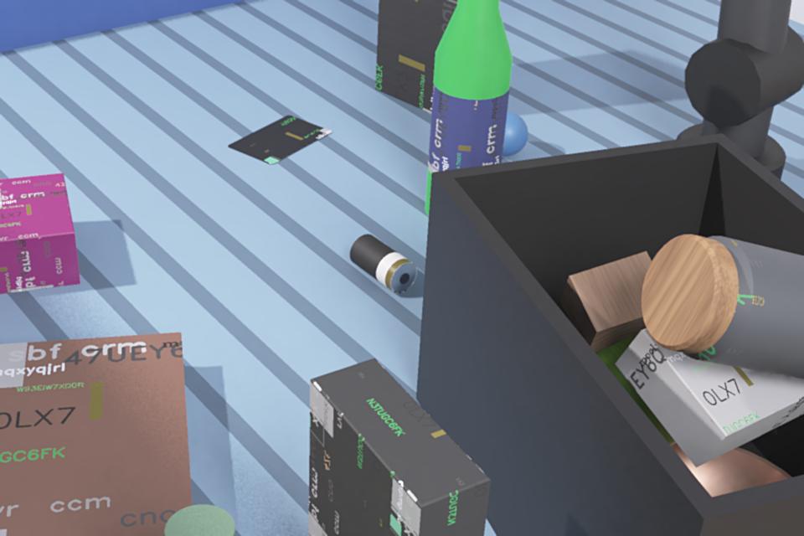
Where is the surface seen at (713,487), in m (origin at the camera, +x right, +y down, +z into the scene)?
(0.185, 0.130, 0.734)

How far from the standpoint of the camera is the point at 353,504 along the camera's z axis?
22.28 inches

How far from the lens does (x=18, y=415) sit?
74.5cm

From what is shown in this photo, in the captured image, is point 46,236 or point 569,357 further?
point 46,236

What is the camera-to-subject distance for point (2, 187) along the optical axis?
938 millimetres

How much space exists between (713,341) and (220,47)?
0.824m

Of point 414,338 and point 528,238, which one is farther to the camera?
point 414,338

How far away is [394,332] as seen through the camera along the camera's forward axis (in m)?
0.882

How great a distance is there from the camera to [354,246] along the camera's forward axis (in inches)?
36.90

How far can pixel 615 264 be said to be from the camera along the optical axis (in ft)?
2.282

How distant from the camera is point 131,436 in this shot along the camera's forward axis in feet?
2.408

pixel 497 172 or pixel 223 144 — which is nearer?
pixel 497 172

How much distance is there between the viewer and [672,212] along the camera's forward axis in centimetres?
79.8

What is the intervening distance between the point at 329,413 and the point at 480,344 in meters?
0.155

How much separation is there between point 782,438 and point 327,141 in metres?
0.522

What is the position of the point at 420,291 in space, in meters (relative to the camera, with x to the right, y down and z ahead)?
(0.014, 0.017, 0.928)

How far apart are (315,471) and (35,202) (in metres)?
0.425
